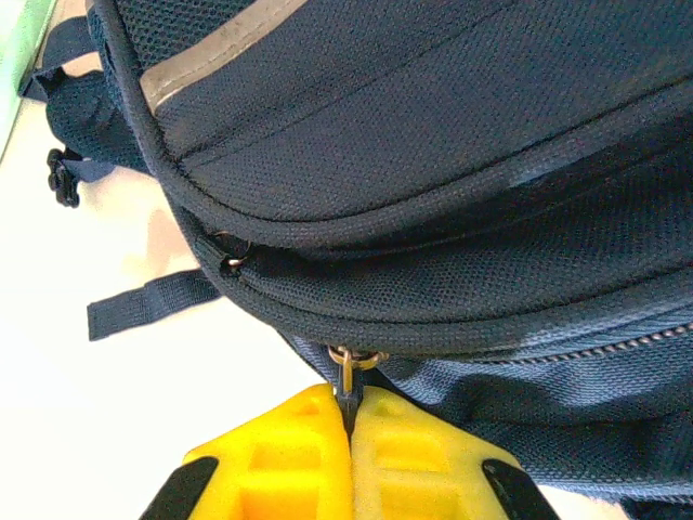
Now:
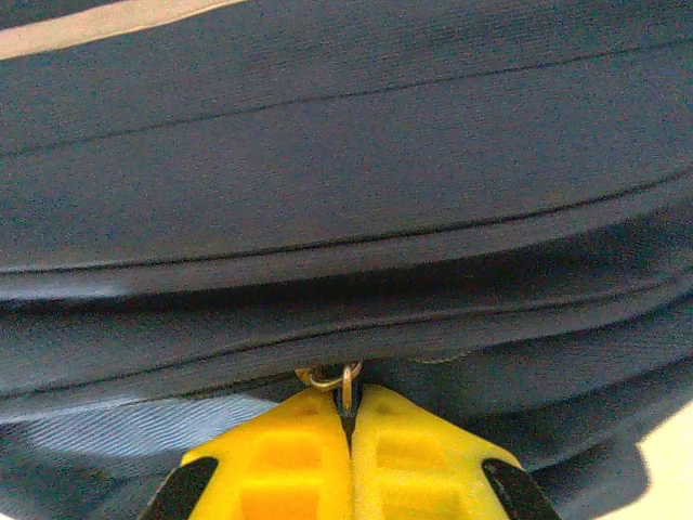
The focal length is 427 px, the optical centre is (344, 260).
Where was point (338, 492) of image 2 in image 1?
on the gripper
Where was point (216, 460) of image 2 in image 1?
on the gripper
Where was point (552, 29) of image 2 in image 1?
out of view
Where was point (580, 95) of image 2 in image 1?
out of view
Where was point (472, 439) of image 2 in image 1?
on the gripper
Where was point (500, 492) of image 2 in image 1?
on the gripper
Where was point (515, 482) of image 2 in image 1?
on the gripper
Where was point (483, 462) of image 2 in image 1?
on the gripper
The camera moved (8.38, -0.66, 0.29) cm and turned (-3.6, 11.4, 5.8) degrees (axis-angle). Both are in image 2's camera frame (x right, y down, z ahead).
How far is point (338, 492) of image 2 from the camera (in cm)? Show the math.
Match in image 1: it moves with the camera, so can't triangulate
Depth by eye ≈ 5.6 cm
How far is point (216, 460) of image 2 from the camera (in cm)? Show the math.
Match in image 1: it moves with the camera, so can't triangulate
Depth by eye ≈ 6.2 cm
